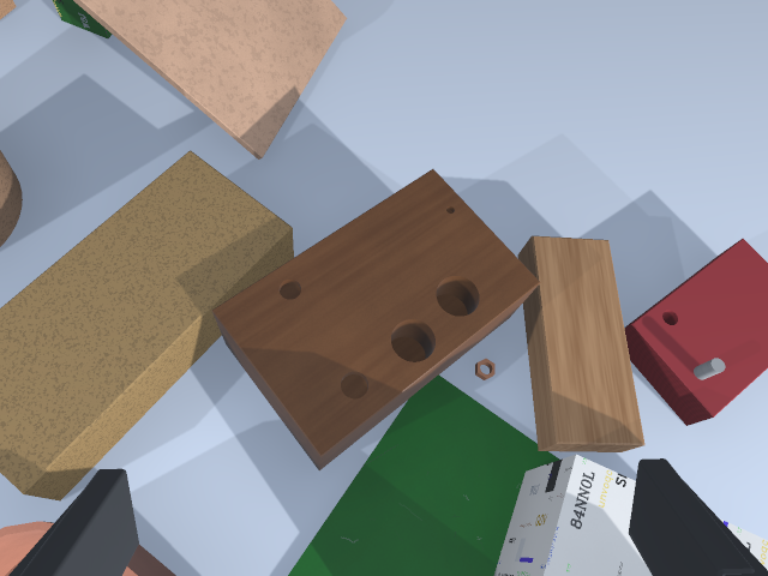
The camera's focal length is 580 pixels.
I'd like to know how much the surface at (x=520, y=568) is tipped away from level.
90 deg

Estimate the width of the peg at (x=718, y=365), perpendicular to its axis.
7 mm

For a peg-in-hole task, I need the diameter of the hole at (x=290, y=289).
10 mm

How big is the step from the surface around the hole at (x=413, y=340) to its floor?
25 mm

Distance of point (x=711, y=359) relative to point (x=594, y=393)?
73 mm

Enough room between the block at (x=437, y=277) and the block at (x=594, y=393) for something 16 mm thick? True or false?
False

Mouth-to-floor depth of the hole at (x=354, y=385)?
5 mm

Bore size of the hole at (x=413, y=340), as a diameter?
20 mm

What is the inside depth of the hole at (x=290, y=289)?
4 mm

